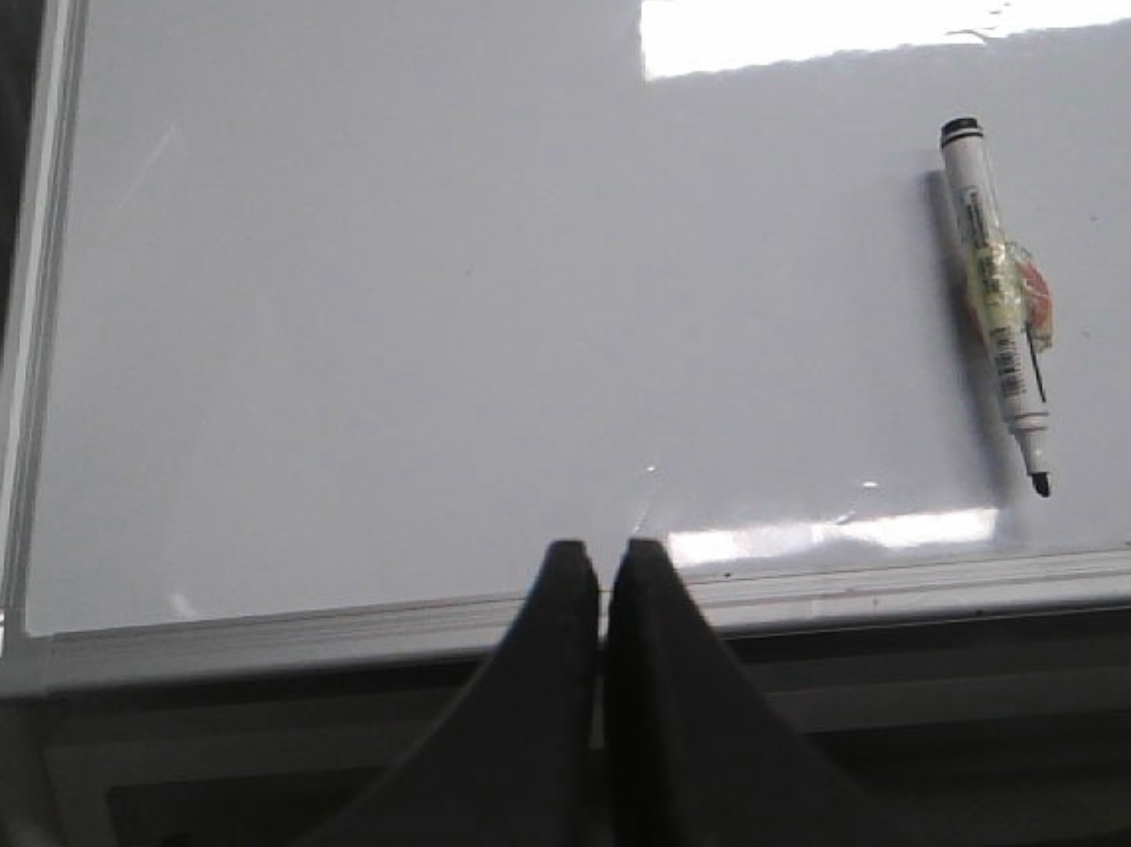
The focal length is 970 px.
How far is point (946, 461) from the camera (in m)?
0.342
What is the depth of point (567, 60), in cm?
40.1
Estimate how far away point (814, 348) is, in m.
0.358
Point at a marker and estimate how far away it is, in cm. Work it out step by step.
Location: (997, 301)
Opposite edges: (961, 120), (1036, 489)
Size in the image = sqrt((1036 - 961)^2 + (489 - 120)^2) = 377 px
Real size ≈ 13.5 cm
Distance from the camera = focal length * real size / size in the image = 970 * 13.5 / 377 = 34.7 cm
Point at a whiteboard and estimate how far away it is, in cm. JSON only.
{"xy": [366, 293], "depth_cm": 37.2}
